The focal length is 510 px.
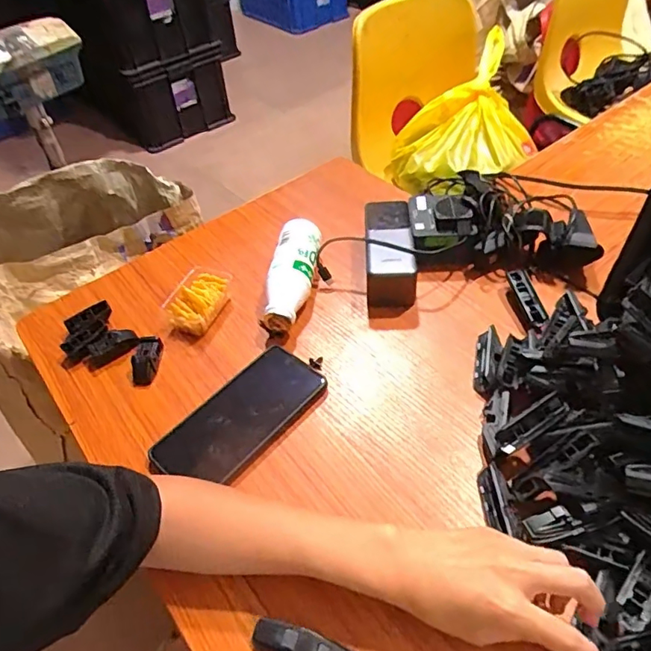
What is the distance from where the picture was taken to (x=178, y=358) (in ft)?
1.776

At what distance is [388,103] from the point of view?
1062 millimetres

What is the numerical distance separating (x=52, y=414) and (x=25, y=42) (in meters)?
0.926

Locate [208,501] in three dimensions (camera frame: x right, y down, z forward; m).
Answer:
(-0.086, 0.130, 0.379)

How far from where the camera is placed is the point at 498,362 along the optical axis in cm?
48.6

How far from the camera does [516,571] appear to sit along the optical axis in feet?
1.035

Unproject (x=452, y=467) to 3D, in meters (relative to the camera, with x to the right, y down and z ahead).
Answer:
(0.108, 0.121, 0.437)

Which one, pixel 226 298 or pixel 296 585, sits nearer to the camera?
pixel 296 585

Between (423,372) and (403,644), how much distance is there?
0.235 metres

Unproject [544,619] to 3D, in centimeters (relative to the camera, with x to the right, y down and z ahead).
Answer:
(12.9, 17.3, 30.1)

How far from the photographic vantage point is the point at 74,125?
242.6 centimetres

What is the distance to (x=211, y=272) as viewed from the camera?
590mm

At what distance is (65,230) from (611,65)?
4.138ft

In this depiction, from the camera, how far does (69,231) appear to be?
762 mm

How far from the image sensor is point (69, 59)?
117.4 centimetres

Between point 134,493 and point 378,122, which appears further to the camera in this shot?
point 378,122

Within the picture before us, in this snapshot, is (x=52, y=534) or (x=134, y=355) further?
(x=134, y=355)

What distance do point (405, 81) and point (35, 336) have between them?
2.859 ft

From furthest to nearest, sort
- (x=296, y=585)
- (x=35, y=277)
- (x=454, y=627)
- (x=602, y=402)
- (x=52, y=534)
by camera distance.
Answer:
(x=35, y=277) → (x=602, y=402) → (x=296, y=585) → (x=454, y=627) → (x=52, y=534)

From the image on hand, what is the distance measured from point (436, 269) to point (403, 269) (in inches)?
2.89

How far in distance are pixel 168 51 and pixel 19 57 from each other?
1.320 metres

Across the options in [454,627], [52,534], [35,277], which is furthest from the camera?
[35,277]

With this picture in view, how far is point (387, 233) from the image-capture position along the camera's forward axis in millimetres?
579
